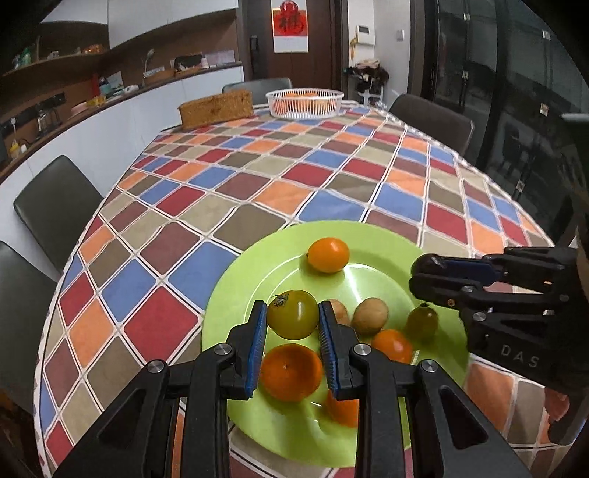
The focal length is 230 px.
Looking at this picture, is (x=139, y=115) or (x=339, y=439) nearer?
(x=339, y=439)

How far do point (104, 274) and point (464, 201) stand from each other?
0.560 metres

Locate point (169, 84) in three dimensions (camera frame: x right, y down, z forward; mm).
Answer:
(-907, -1222, 1149)

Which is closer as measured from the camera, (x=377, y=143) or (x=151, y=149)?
(x=377, y=143)

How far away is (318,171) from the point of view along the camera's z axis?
1.166 ft

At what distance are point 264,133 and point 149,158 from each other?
0.325 m

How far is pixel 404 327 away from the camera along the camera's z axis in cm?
16.5

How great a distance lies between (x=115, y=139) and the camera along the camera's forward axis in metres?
0.942

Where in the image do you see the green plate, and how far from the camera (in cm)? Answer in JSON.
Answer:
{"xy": [258, 279], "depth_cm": 19.5}

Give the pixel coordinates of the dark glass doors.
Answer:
[515, 92]

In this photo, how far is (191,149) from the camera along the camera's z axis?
49.1cm

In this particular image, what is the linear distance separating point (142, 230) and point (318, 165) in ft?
1.003

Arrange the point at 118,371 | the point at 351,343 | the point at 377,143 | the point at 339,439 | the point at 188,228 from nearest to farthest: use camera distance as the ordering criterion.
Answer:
the point at 351,343
the point at 339,439
the point at 118,371
the point at 188,228
the point at 377,143

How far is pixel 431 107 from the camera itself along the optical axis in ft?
1.678

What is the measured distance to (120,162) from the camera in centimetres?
102.9

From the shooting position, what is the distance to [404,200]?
0.970ft

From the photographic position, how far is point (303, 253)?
0.217 meters

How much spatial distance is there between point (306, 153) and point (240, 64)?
1588mm

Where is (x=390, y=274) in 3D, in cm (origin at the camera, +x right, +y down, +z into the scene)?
(9.3, 2.3, 20.0)
